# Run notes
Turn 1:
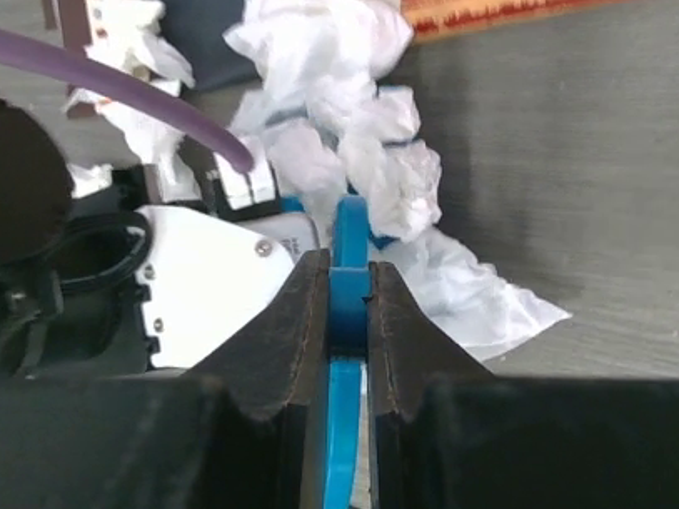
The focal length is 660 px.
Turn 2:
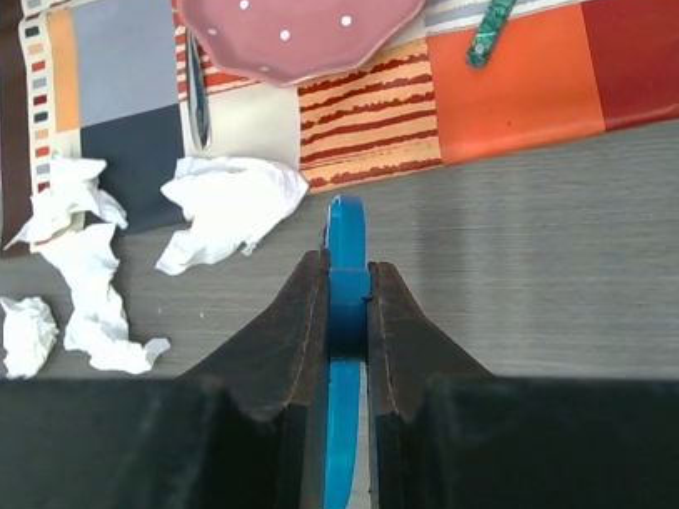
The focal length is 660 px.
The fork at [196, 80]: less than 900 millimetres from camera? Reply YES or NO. YES
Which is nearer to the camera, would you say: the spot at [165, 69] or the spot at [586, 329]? The spot at [586, 329]
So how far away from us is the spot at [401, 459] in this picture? 49 millimetres
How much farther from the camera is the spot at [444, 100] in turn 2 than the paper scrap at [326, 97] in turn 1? 91 millimetres
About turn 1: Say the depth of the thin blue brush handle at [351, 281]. 124 millimetres
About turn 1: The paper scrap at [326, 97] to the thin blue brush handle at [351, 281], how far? 183 millimetres
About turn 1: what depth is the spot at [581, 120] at 265 millimetres
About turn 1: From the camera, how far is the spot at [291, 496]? 70 millimetres
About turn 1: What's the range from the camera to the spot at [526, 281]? 294 millimetres
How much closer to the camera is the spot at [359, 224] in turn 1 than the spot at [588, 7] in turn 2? 211 millimetres
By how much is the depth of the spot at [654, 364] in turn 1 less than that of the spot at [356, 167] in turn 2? 127 millimetres
